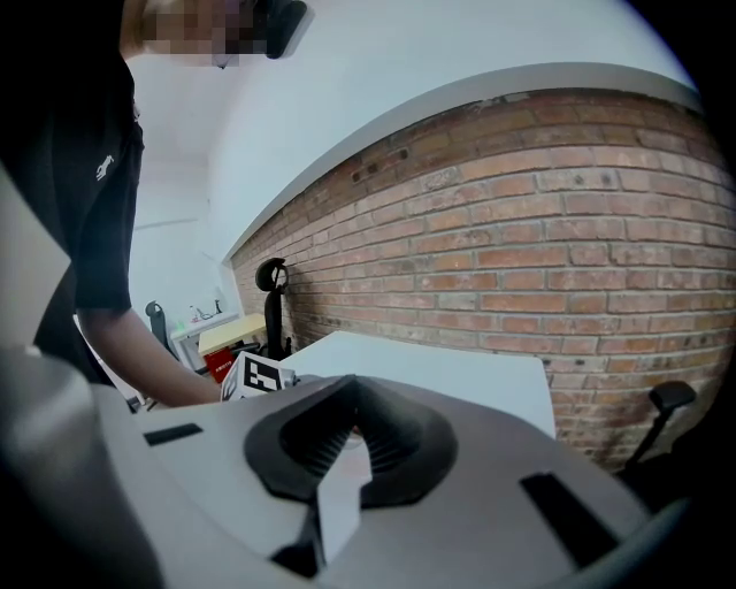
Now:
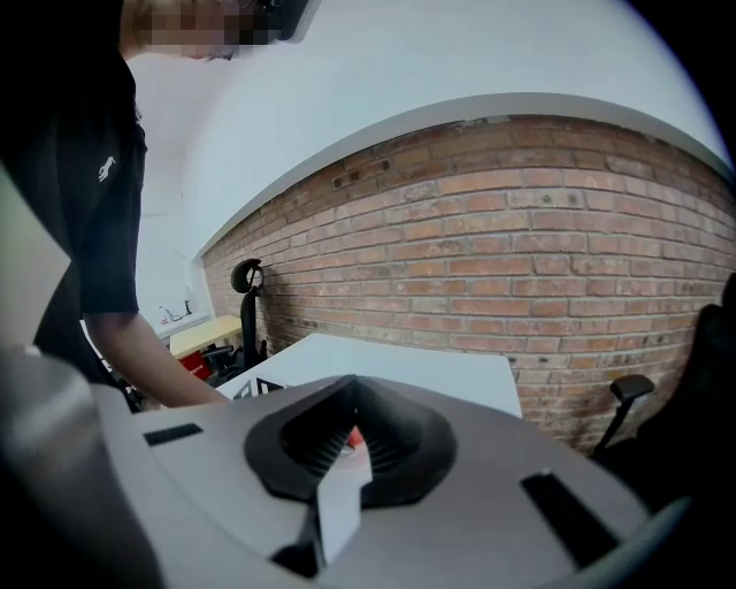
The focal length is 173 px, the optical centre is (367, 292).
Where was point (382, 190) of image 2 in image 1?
[402, 180]
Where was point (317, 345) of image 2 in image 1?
[338, 343]
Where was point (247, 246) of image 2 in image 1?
[272, 247]
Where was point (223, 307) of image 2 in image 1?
[251, 306]
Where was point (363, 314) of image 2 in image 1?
[387, 311]
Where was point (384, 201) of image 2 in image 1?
[405, 192]
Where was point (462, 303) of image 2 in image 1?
[493, 298]
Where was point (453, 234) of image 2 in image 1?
[481, 222]
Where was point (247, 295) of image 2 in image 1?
[271, 293]
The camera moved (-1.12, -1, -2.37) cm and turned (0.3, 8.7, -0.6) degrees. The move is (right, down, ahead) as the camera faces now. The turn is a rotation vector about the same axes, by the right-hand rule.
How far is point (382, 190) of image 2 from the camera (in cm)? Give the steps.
Same point in image 1: (402, 180)
Lens distortion: too large to triangulate
Depth by eye: about 50.0 cm
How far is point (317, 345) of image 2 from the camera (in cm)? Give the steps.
Same point in image 1: (338, 343)
Lens distortion: small
Corrected for the turn = (338, 343) rotated by (-0.3, -8.7, 0.6) degrees = (309, 346)
Parallax in x = 309 - 317 = -8 px, too small to triangulate
Depth by eye: about 68.5 cm
